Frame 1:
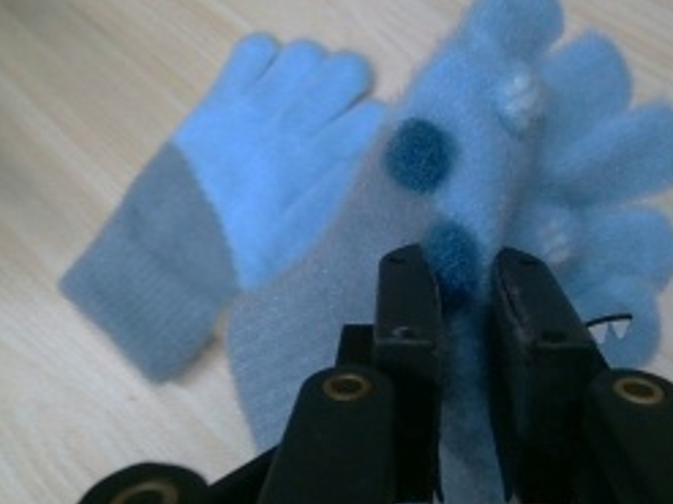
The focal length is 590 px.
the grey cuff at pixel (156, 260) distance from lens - 21.3 centimetres
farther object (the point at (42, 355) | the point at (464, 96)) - The point at (42, 355)
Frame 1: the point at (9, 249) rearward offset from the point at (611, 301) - 13.6 centimetres
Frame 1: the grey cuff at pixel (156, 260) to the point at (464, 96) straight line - 15.1 centimetres
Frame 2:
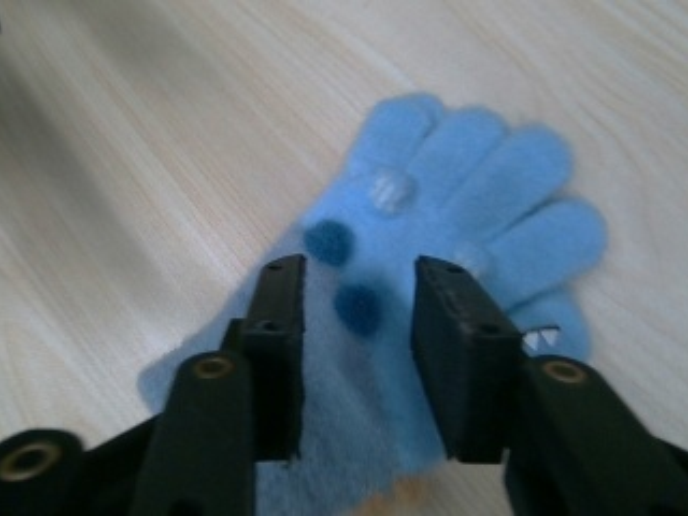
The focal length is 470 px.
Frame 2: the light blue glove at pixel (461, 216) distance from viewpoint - 13.7 centimetres
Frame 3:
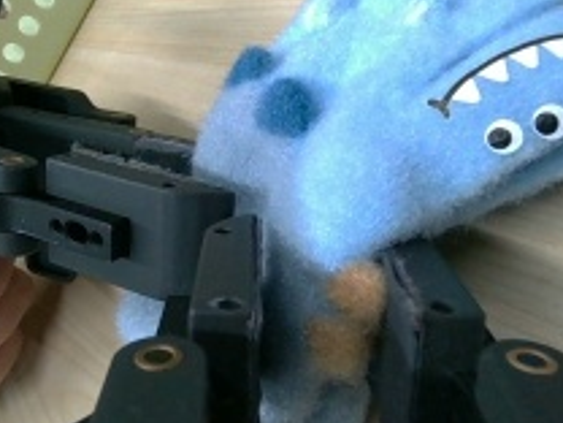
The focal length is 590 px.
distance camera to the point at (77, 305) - 20.0 centimetres
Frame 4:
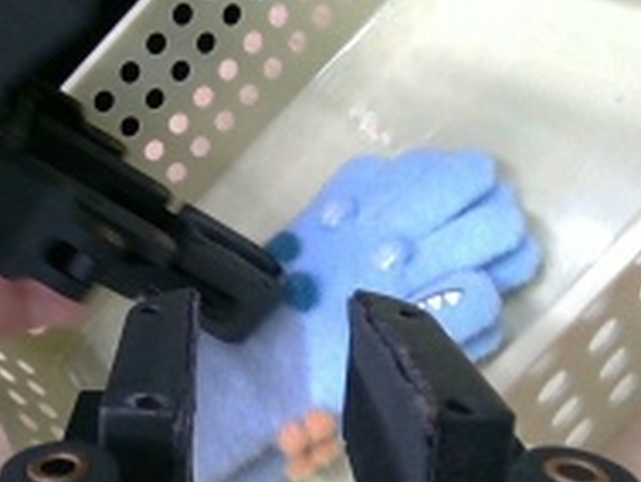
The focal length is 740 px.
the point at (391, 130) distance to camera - 30.0 centimetres
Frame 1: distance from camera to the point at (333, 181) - 21.5 centimetres
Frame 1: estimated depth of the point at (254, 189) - 21.7 centimetres
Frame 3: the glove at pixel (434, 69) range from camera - 9.1 centimetres
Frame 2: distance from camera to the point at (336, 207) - 13.2 centimetres
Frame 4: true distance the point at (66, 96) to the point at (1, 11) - 7.0 centimetres
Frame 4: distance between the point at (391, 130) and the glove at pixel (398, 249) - 7.6 centimetres
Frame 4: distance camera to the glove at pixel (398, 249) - 23.9 centimetres
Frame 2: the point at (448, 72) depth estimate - 15.9 centimetres
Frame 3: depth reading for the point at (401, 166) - 8.6 centimetres
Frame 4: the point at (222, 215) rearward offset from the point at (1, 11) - 15.6 centimetres
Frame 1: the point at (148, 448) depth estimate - 21.4 centimetres
